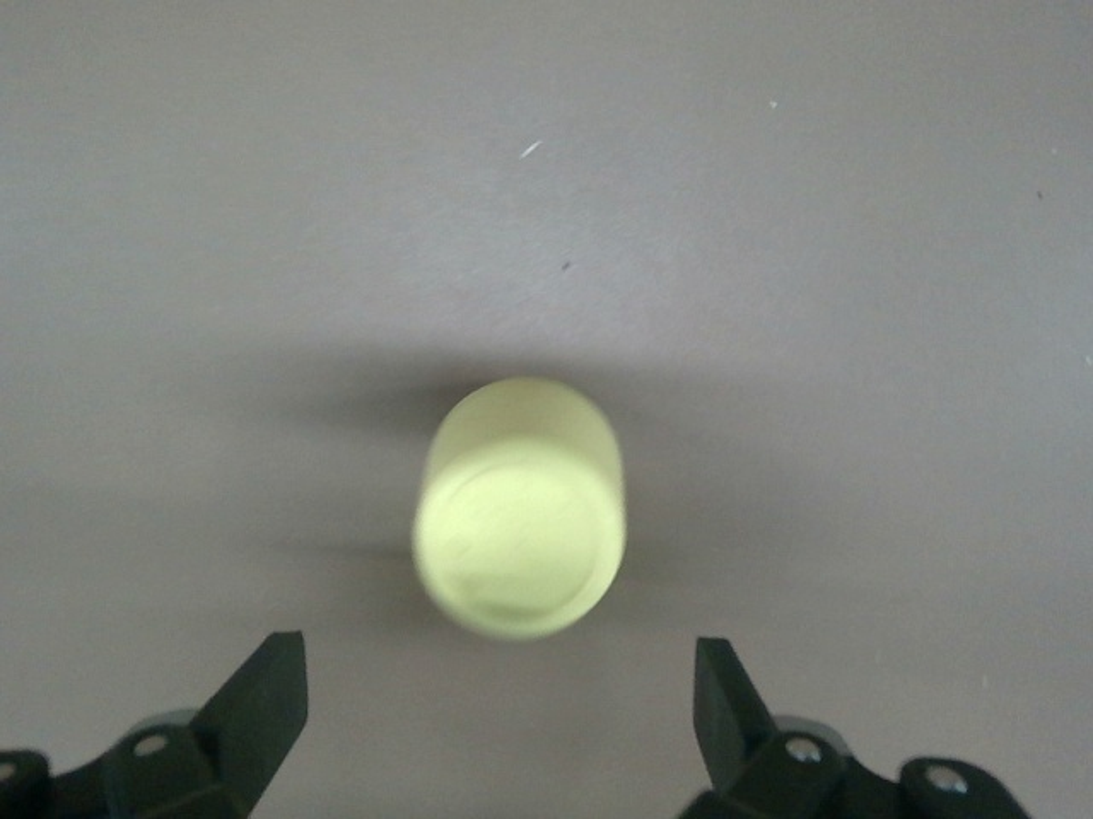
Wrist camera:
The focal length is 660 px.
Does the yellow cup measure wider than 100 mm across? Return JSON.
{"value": false}
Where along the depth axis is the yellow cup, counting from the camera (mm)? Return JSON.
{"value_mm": 179}
